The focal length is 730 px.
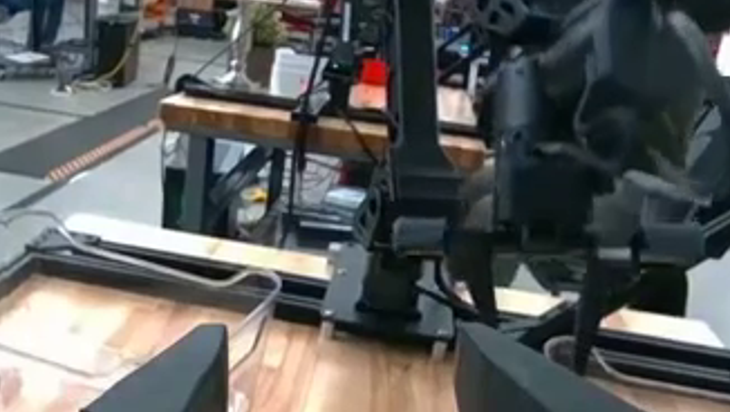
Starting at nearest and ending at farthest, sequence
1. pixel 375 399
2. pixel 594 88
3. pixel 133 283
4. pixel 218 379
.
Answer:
1. pixel 218 379
2. pixel 594 88
3. pixel 375 399
4. pixel 133 283

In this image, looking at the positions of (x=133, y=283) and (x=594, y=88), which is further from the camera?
(x=133, y=283)

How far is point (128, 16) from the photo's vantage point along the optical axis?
4935 mm

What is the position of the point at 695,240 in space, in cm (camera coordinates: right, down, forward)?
(19.8, 2.2, 46.1)

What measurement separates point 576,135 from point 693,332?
428mm

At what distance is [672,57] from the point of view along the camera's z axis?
443 mm

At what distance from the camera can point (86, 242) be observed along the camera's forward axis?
765mm

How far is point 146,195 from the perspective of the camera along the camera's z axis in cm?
325.7

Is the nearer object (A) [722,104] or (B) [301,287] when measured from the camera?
(A) [722,104]

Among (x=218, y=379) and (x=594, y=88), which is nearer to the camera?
(x=218, y=379)

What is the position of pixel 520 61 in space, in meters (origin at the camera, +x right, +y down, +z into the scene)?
(0.099, -0.094, 0.489)

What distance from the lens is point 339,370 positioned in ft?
2.071

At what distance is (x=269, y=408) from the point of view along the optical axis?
0.559 meters

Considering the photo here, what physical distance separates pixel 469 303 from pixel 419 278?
0.053m

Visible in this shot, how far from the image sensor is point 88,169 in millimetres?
3494

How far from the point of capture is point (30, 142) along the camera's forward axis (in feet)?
12.507

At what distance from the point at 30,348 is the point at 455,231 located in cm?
36.6

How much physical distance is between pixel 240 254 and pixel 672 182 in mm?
499

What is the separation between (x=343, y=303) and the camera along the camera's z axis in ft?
2.332

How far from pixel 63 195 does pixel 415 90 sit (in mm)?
2871

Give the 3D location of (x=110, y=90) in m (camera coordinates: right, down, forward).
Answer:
(-1.853, -0.839, 5.132)

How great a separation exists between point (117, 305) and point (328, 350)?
8.20 inches

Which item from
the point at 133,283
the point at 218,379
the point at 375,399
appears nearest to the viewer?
the point at 218,379
